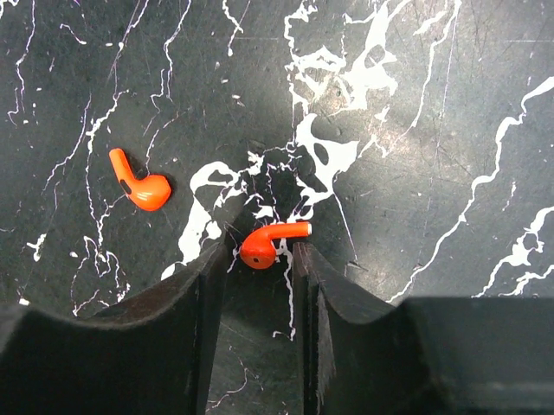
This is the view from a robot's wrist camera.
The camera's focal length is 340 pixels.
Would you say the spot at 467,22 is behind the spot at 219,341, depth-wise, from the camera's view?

No

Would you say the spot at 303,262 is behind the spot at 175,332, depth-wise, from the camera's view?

Yes

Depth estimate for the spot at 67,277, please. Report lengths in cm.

~17.1cm

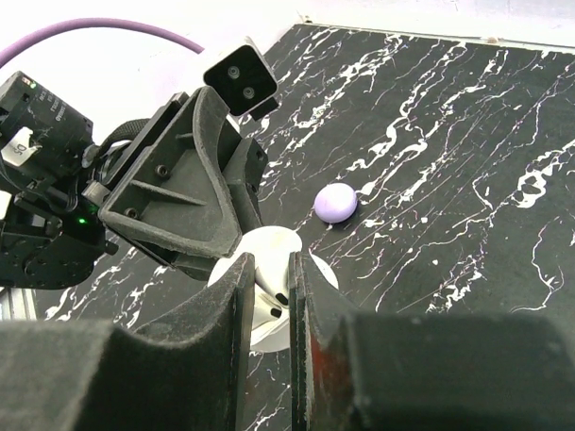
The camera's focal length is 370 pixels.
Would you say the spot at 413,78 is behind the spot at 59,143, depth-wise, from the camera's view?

Yes

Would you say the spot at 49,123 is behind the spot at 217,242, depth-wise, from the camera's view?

Yes

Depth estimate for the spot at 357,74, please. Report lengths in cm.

~56.2cm

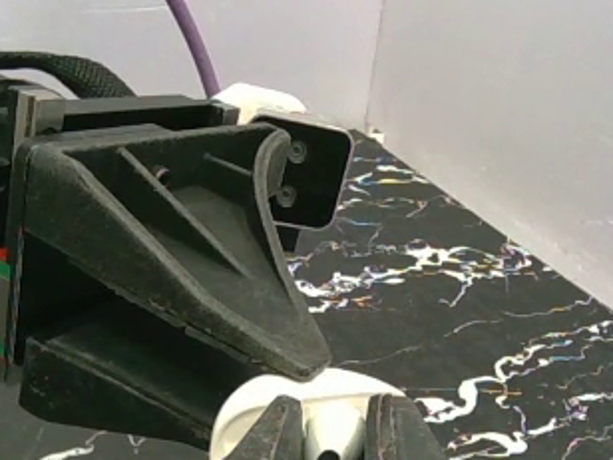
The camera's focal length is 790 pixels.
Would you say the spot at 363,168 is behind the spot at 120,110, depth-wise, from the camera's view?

Yes

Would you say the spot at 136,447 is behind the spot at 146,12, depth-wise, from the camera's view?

No

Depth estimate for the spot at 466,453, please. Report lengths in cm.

~41.7cm

